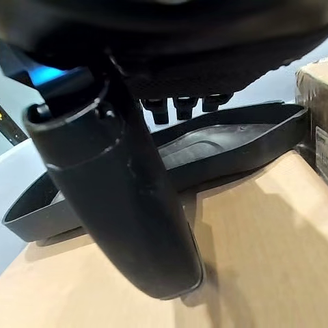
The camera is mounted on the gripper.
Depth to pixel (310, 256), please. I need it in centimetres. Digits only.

10.8

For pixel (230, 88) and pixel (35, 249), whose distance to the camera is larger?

pixel (35, 249)

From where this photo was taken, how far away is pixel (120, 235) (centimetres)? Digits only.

6.6

